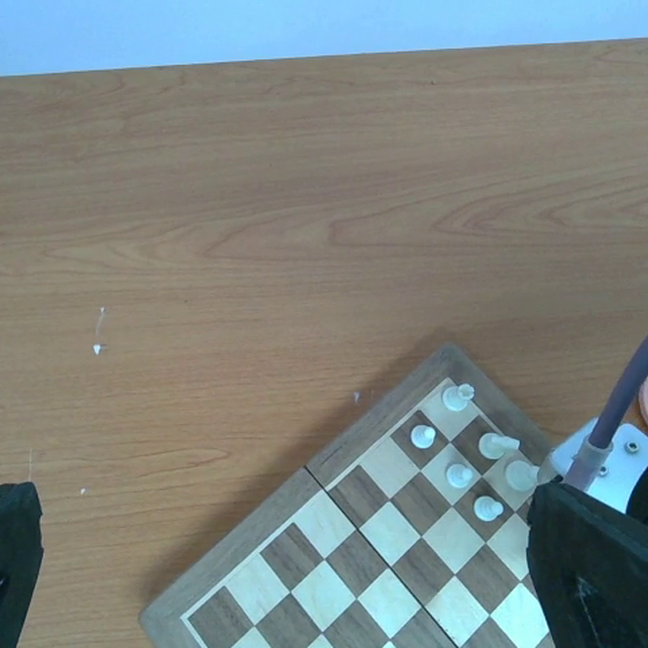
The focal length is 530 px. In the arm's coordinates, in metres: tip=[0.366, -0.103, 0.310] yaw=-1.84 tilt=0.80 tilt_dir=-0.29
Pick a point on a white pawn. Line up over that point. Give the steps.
White pawn: at (489, 509)
Where the gripper would land: (280, 525)
Gap right in the picture ≈ 0.138 m
Gap up in the picture ≈ 0.009 m
Picture right, in the arm's axes = (cos(yaw), sin(yaw)) = (cos(-1.84), sin(-1.84)) = (-0.266, -0.964)
Picture up, in the arm's axes = (-sin(yaw), cos(yaw)) = (0.964, -0.266)
Move = gap right × picture right + gap up × picture up = 0.138 × (-0.266, -0.964) + 0.009 × (0.964, -0.266) = (-0.028, -0.135) m
Goal = tip + move = (0.366, -0.103) + (-0.028, -0.135) = (0.338, -0.238) m
Length of the move = √((-0.028)² + (-0.135)²) = 0.138 m
Lined up before moving (within 0.02 m)? 0.138 ≥ 0.02, so no
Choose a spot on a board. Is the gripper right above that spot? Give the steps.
Board: at (371, 554)
Where the gripper would land: (280, 525)
Gap right in the picture ≈ 0.060 m
Gap up in the picture ≈ -0.018 m
Picture right, in the arm's axes = (cos(yaw), sin(yaw)) = (cos(-1.84), sin(-1.84)) = (-0.266, -0.964)
Picture up, in the arm's axes = (-sin(yaw), cos(yaw)) = (0.964, -0.266)
Move = gap right × picture right + gap up × picture up = 0.060 × (-0.266, -0.964) + (-0.018) × (0.964, -0.266) = (-0.033, -0.053) m
Goal = tip + move = (0.366, -0.103) + (-0.033, -0.053) = (0.333, -0.156) m
Length of the move = √((-0.033)² + (-0.053)²) = 0.062 m
Lined up (within 0.02 m)? 0.062 ≥ 0.02, so no
